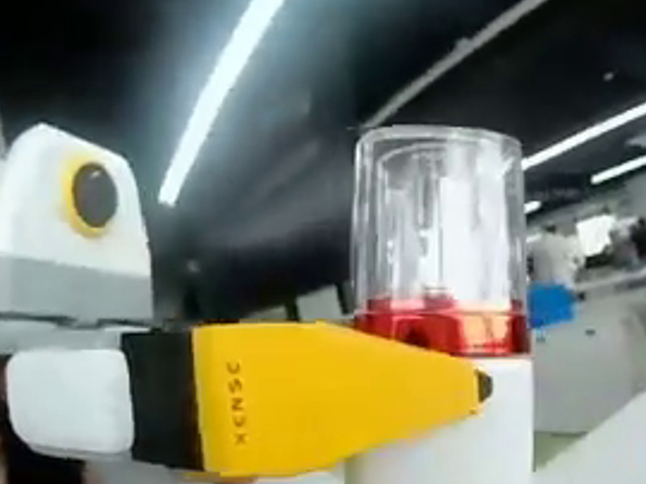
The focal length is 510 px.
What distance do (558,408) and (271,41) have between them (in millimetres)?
2869

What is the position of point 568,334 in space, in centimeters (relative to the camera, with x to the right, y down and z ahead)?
(137.4, 51.8, 259.4)

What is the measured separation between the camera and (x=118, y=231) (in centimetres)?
17.1

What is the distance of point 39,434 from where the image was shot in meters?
0.090

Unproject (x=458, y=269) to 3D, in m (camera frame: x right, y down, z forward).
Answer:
(0.025, 0.005, 0.093)

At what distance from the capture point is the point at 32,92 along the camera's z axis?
2.615m

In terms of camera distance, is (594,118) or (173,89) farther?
(594,118)

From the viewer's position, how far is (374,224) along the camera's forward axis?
0.103 metres

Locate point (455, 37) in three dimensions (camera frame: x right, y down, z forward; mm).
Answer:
(810, -1362, 3069)

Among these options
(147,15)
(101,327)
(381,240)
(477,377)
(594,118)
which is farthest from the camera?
(594,118)

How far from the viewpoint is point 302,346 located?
0.080 m

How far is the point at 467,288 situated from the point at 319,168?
64.0cm

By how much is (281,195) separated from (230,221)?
23.4 cm

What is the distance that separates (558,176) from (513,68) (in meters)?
2.251

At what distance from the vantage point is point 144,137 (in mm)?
3291

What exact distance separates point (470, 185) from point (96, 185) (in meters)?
0.125

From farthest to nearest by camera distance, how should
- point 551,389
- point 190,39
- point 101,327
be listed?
1. point 551,389
2. point 190,39
3. point 101,327

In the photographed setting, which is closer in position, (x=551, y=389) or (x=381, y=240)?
(x=381, y=240)

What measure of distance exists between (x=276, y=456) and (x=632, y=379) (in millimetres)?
2726

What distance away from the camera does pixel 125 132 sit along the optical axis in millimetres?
3191

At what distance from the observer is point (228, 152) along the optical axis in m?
1.025

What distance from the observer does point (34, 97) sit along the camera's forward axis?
2665 millimetres

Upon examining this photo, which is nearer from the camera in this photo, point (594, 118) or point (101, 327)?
point (101, 327)
